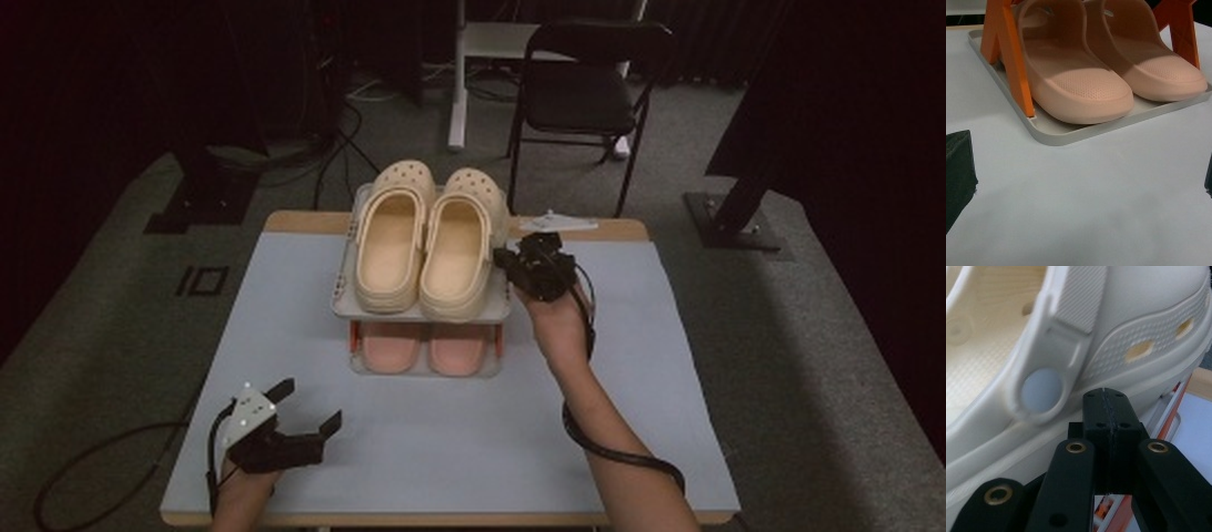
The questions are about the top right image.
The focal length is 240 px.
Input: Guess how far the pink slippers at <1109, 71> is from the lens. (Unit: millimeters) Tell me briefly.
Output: About 238mm from the camera.
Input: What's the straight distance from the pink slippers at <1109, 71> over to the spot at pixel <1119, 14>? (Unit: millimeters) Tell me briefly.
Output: About 130mm, straight-line.
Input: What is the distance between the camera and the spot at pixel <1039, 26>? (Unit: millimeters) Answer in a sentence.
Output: The depth is 331mm.
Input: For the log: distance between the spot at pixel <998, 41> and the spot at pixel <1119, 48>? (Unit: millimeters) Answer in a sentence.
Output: They're about 140mm apart.
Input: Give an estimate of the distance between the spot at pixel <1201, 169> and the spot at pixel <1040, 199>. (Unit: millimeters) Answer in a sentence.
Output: I get 134mm.
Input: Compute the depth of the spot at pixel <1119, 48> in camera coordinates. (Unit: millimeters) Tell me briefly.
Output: Approximately 289mm.
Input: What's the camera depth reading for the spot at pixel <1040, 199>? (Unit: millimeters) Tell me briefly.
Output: Depth: 157mm.
